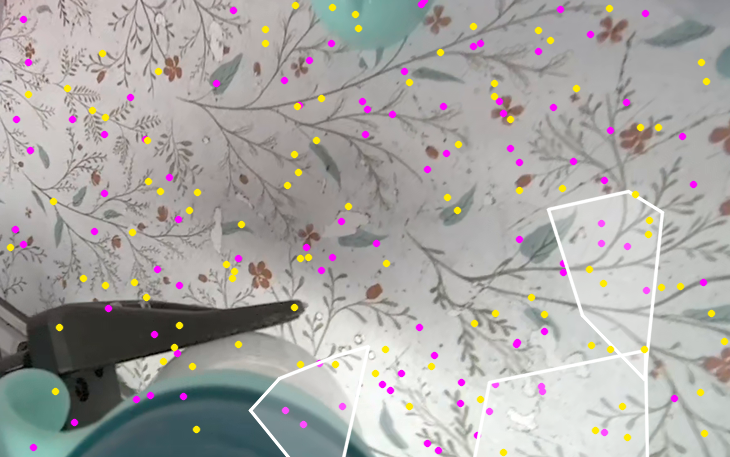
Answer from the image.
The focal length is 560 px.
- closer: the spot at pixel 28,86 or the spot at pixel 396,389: the spot at pixel 396,389
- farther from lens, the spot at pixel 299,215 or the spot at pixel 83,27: the spot at pixel 83,27
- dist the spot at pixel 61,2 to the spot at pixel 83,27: 4 cm
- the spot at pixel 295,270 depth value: 38 cm
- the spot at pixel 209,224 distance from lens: 40 cm
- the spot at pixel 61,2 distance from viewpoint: 45 cm
